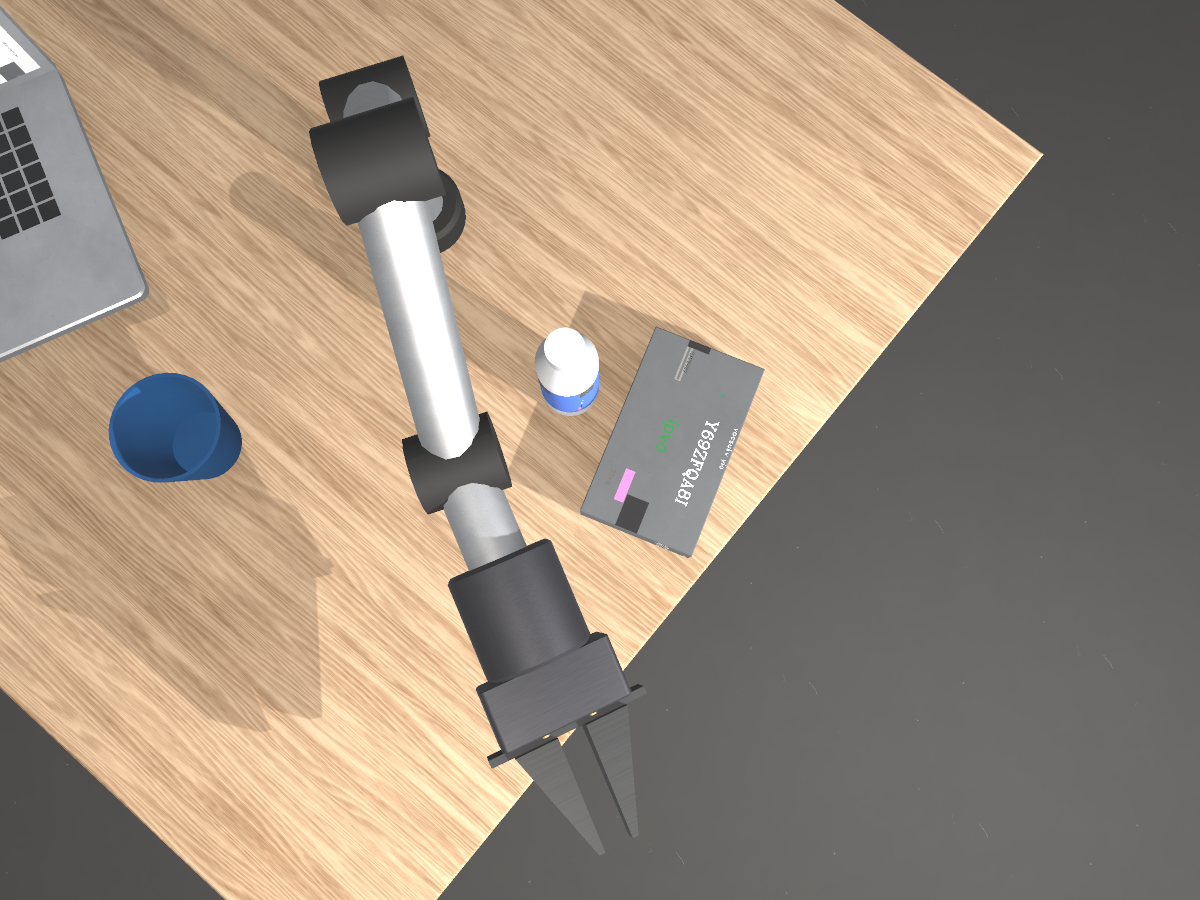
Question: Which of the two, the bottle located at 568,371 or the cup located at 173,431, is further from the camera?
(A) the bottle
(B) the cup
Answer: B

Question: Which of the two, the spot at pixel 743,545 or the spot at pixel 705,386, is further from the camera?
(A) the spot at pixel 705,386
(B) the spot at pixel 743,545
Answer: B

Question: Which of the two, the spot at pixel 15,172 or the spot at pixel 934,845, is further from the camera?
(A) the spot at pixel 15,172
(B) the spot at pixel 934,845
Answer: B

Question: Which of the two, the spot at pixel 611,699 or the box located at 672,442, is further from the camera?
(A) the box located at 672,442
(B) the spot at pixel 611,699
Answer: A

